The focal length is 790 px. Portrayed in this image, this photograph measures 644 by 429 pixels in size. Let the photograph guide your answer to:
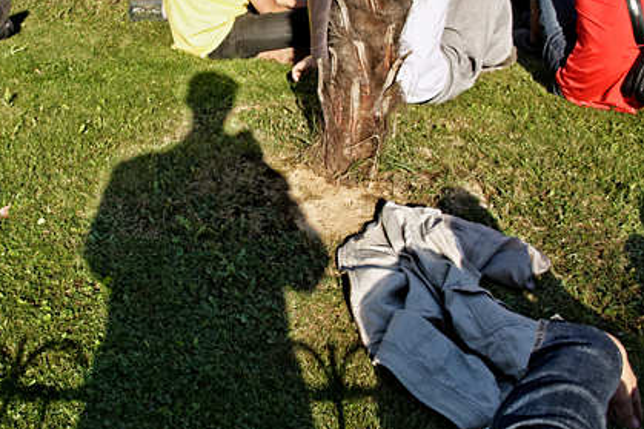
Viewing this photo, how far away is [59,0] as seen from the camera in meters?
7.08

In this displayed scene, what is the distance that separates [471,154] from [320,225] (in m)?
1.28

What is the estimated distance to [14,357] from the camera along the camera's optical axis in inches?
129

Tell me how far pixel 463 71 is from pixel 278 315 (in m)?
2.78

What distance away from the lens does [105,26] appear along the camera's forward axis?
21.6ft

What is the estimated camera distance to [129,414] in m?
3.11

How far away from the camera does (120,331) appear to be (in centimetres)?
347

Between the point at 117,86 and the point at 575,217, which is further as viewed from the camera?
the point at 117,86

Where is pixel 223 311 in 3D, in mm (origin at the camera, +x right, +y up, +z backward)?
(-466, -455, -3676)

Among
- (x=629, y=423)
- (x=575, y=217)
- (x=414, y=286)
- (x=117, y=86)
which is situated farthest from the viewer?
(x=117, y=86)

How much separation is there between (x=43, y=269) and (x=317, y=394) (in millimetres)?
1499

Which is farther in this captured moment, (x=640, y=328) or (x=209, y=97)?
(x=209, y=97)

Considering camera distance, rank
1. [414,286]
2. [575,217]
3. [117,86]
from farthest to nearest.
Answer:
1. [117,86]
2. [575,217]
3. [414,286]

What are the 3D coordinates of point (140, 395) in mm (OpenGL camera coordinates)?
(-753, -754, -3196)

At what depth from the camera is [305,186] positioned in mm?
4513

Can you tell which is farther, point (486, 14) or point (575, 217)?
point (486, 14)

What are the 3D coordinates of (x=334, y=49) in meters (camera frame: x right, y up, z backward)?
(0.05, 0.87, -4.20)

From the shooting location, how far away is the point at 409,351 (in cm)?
343

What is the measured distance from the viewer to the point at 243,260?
396cm

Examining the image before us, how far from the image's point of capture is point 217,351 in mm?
3455

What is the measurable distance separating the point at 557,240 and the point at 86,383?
2.60 meters

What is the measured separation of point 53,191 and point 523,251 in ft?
8.36

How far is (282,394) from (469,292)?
3.26ft
